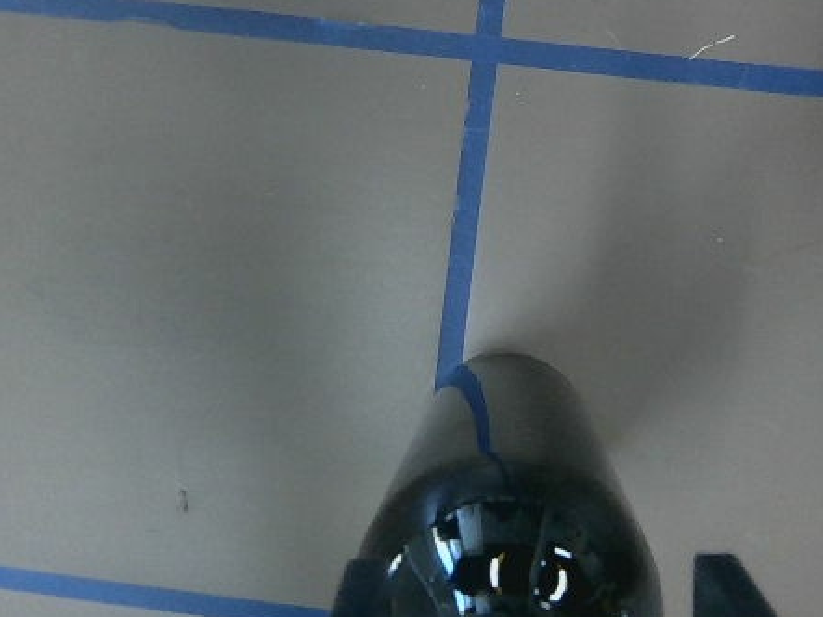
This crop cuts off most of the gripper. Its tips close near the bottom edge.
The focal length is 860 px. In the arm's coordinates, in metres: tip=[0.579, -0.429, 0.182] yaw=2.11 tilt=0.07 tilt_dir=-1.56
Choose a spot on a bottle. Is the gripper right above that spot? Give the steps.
Bottle: pixel (502, 525)
Going straight down, the gripper lands at: (540, 549)
Gap right in the picture ≈ -0.008 m
Gap up in the picture ≈ 0.004 m
Picture right, in the arm's axes = (cos(yaw), sin(yaw)) = (cos(2.11), sin(2.11)) = (-0.513, 0.858)
Picture up, in the arm's axes = (-sin(yaw), cos(yaw)) = (-0.858, -0.513)
Move = gap right × picture right + gap up × picture up = -0.008 × (-0.513, 0.858) + 0.004 × (-0.858, -0.513) = (0.001, -0.009) m
Target = tip + move = (0.579, -0.429) + (0.001, -0.009) = (0.580, -0.438) m
Distance to move = √(0.001² + (-0.009)²) = 0.009 m
Lined up (within 0.02 m)? 0.009 < 0.02, so yes
